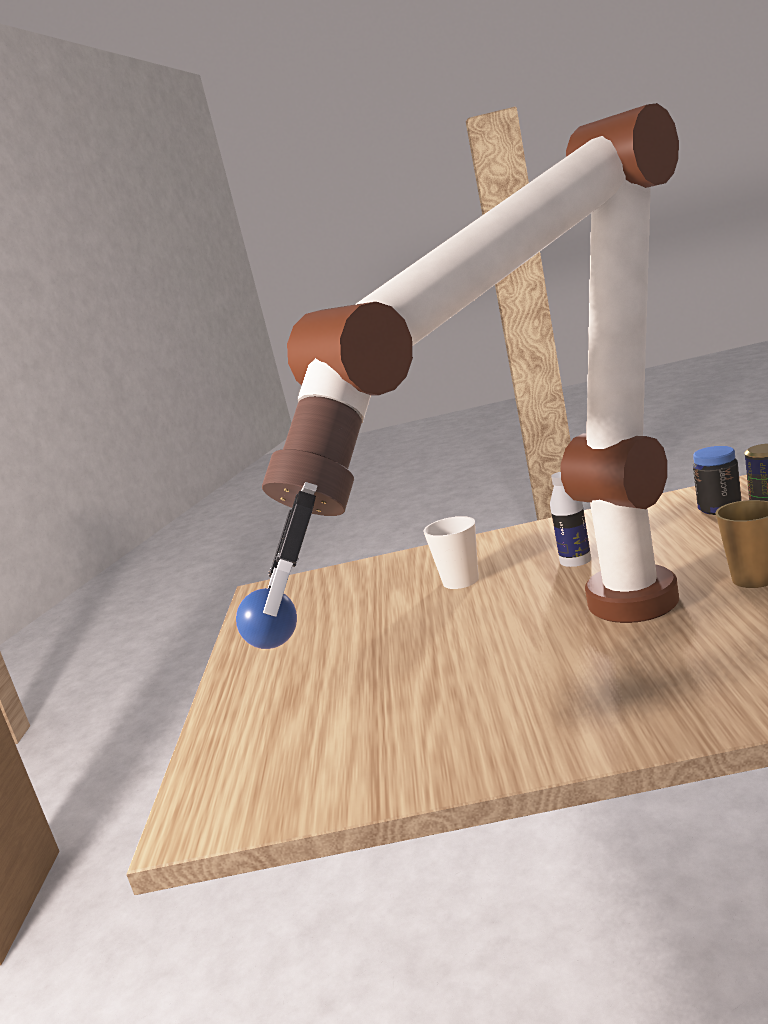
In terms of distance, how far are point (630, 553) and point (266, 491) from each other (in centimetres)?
50.4

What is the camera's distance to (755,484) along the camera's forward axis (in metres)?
1.202

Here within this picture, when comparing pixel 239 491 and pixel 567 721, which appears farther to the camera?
pixel 239 491

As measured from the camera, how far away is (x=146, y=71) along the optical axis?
496.0 centimetres

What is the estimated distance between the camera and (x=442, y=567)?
1.302 meters

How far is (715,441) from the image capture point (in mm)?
3817

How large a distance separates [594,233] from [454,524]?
503 millimetres

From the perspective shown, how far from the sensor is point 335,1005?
139.5 cm

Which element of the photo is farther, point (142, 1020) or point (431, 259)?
point (142, 1020)

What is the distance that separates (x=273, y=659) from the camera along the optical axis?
1218 mm

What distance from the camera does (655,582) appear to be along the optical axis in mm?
1098

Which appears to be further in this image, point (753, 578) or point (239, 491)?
point (239, 491)

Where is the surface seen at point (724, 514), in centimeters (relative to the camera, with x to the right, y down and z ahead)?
(45.7, 0.3, 112.1)

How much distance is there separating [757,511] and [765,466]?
0.101 meters

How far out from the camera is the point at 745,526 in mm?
1062

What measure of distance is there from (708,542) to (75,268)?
3.718 metres

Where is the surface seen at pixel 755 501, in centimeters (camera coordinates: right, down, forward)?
(49.6, -1.4, 111.5)
